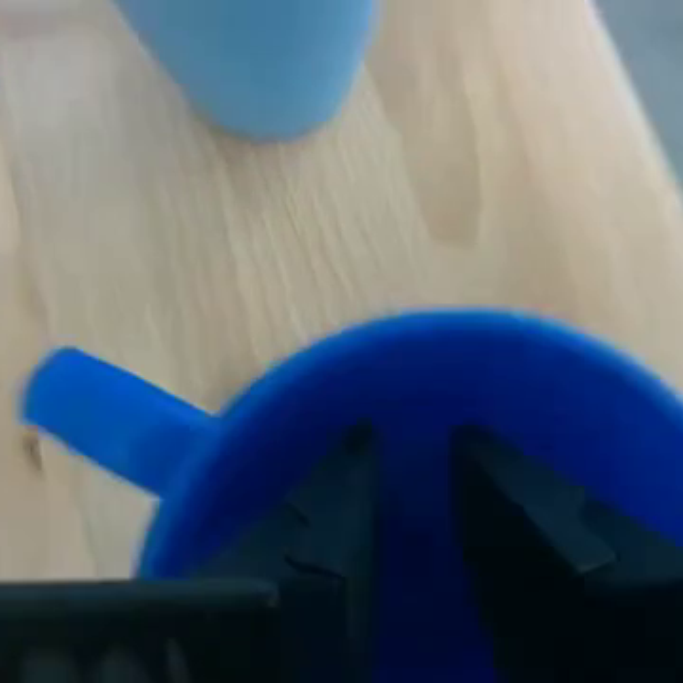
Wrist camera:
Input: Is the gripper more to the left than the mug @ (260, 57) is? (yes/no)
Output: No
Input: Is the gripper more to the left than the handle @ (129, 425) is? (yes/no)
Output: No
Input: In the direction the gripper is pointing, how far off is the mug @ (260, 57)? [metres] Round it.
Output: 0.07
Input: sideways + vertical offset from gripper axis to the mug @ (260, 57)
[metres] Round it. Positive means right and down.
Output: -0.04, -0.07
